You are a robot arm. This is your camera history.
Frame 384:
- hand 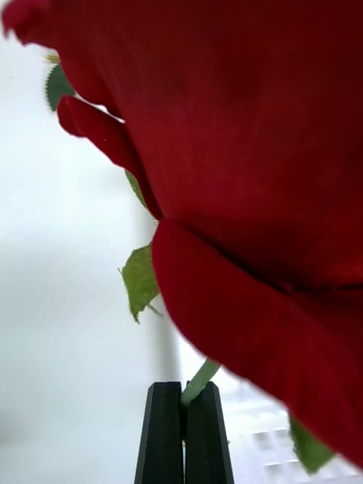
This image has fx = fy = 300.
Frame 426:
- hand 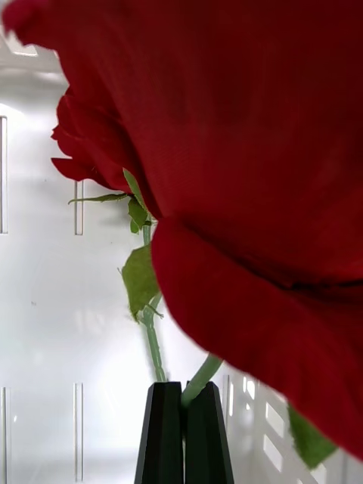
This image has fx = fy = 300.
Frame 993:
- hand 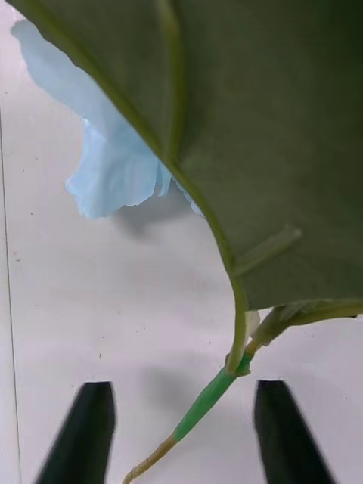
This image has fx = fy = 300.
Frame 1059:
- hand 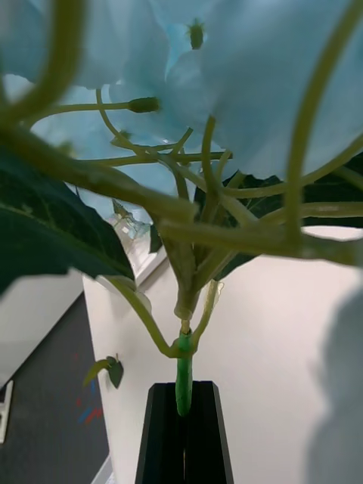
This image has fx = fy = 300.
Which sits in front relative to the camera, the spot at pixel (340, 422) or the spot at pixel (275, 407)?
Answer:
the spot at pixel (340, 422)
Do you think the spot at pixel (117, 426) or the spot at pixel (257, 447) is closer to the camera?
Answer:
the spot at pixel (257, 447)
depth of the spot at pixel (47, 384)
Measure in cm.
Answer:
239.2 cm
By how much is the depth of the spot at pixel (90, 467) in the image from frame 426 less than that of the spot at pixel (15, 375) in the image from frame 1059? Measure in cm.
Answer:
273.4 cm
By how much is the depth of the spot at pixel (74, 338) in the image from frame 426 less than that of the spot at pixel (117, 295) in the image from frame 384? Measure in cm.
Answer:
12.4 cm
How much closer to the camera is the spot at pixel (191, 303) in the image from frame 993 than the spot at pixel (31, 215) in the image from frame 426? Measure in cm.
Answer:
6.5 cm
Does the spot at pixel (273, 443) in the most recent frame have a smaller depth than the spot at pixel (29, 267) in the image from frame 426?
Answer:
no
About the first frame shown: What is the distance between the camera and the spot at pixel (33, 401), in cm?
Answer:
33.9 cm
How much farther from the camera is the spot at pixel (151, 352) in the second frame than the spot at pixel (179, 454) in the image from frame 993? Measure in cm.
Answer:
6.2 cm
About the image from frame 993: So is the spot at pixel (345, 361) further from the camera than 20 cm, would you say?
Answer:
no
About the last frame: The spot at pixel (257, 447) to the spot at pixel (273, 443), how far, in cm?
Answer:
2.3 cm
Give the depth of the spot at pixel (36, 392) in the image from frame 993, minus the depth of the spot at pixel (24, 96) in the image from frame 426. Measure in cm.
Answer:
-3.4 cm
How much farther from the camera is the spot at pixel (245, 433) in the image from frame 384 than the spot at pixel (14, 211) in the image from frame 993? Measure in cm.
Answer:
22.1 cm
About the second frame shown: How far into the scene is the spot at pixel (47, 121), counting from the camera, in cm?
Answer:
18.7 cm
